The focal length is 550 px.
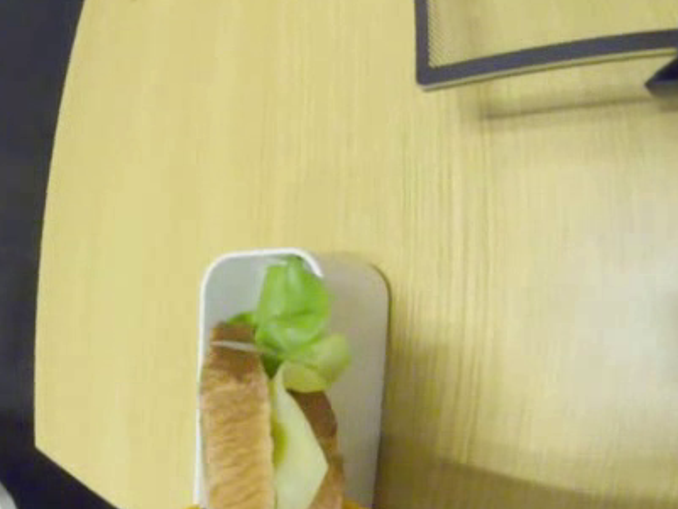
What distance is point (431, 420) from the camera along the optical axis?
20.6cm

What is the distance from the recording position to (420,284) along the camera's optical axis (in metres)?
0.22

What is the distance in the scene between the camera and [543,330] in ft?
0.62

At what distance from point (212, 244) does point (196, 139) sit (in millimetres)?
84

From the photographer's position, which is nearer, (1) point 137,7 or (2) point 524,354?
(2) point 524,354

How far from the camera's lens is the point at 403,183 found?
237mm

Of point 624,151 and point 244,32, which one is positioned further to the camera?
point 244,32

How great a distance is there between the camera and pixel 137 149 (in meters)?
0.38

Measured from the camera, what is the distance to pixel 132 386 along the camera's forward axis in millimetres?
337

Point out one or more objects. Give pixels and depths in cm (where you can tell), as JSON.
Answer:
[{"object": "light wooden table", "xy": [655, 355], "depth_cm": 16.1}, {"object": "white tray", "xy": [360, 355]}, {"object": "sandwich", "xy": [267, 474]}]

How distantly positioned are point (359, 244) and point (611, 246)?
0.11 meters

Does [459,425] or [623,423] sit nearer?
[623,423]

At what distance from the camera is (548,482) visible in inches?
6.78

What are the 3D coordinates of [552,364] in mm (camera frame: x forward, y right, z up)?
(183, 78, -44)

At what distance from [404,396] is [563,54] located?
16.8cm

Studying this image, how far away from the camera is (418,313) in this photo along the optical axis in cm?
22.0

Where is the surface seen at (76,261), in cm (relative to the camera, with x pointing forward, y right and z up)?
(41.0, -21.3, -0.4)
